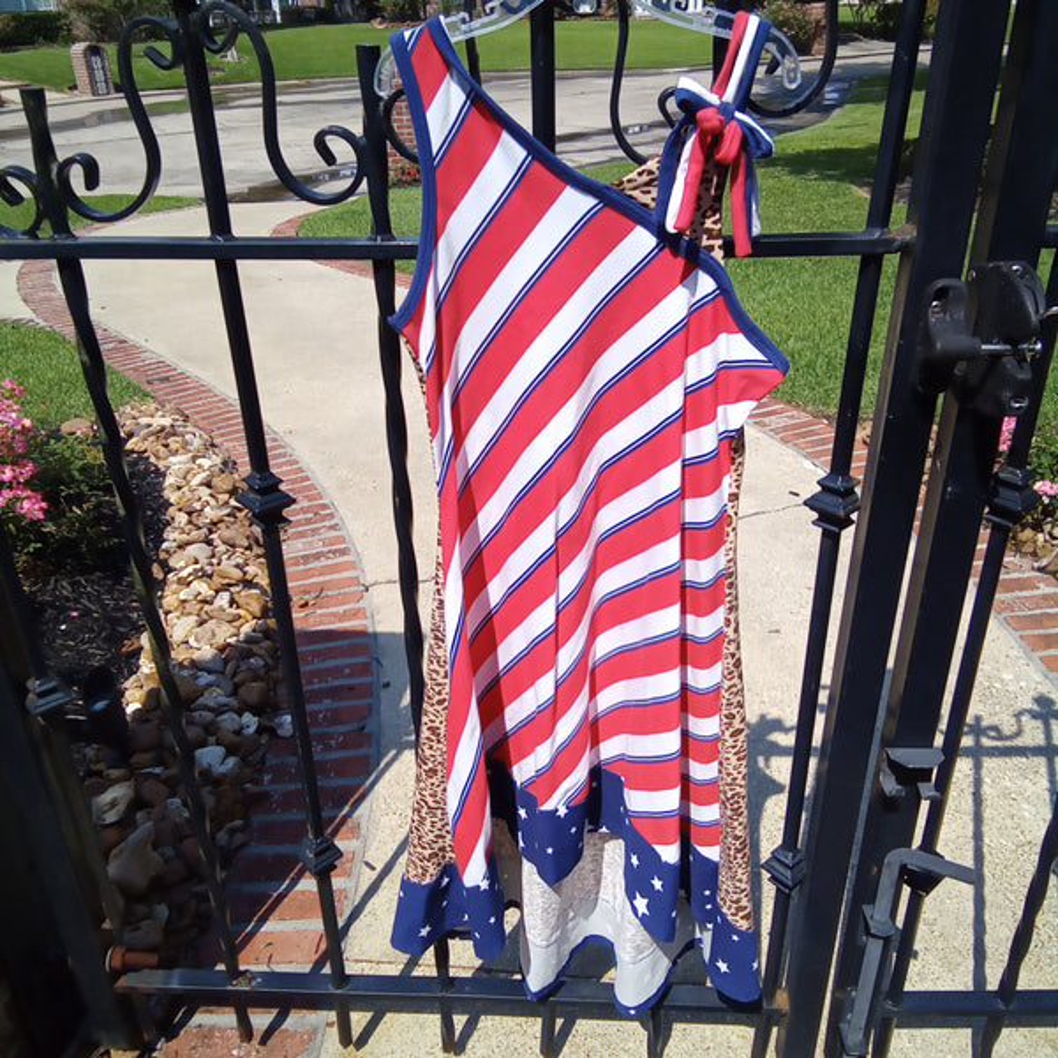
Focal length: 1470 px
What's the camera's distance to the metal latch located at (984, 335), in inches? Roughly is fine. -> 53 in
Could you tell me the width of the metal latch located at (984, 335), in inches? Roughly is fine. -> 4 in
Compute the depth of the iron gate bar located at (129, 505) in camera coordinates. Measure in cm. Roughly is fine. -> 156 cm
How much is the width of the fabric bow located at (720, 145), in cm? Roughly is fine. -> 10 cm
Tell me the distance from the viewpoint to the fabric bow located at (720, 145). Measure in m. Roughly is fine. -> 1.29 m
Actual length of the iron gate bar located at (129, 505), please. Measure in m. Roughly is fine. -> 0.98 m
